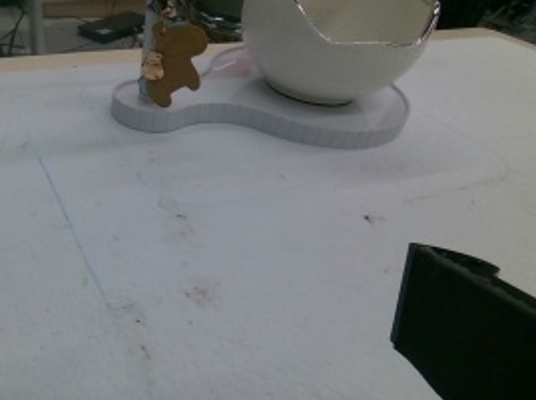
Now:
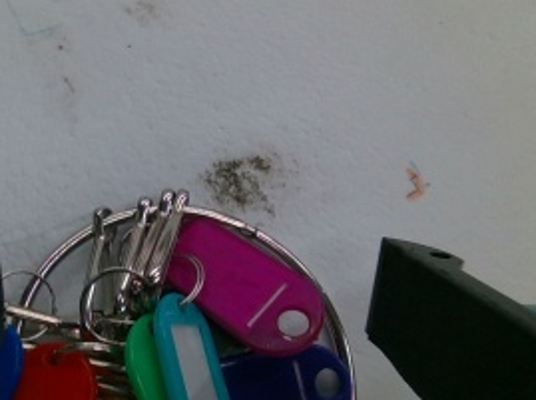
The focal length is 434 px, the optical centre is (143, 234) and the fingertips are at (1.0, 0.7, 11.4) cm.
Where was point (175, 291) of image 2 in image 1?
out of view
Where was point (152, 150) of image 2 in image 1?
out of view
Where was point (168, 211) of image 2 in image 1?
out of view
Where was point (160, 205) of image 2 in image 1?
out of view
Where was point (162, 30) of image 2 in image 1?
[214, 311]
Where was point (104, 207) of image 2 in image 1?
out of view
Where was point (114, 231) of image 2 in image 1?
out of view
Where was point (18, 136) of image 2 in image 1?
[106, 394]
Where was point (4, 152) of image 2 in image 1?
out of view
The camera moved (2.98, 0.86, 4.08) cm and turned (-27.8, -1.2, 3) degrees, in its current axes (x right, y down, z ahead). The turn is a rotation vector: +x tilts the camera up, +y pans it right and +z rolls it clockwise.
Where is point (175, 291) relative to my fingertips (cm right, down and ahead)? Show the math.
Match in image 1: out of view, so can't triangulate
Depth by eye: about 11.4 cm
Right of the camera = (x - centre x) * depth / focal length = (175 - 143) * 11.4 / 434 = 0.8 cm
Down from the camera = (y - centre y) * depth / focal length = (291 - 234) * 11.4 / 434 = 1.5 cm
From the fingertips = (right, down, depth) - fingertips = (0.8, 1.5, 11.4) - (1.0, 0.7, 11.4) = (-0.2, 0.8, 0.0) cm
Is that point where the fingertips would close? yes
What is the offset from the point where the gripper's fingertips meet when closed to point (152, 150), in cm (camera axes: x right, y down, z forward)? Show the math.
Match in image 1: out of view, so can't triangulate
Depth by eye: about 13.8 cm
Right of the camera = (x - centre x) * depth / focal length = (152 - 143) * 13.8 / 434 = 0.3 cm
Down from the camera = (y - centre y) * depth / focal length = (150 - 234) * 13.8 / 434 = -2.7 cm
From the fingertips = (right, down, depth) - fingertips = (0.3, -2.7, 13.8) - (1.0, 0.7, 11.4) = (-0.7, -3.4, 2.4) cm
Is that point where the fingertips would close? no
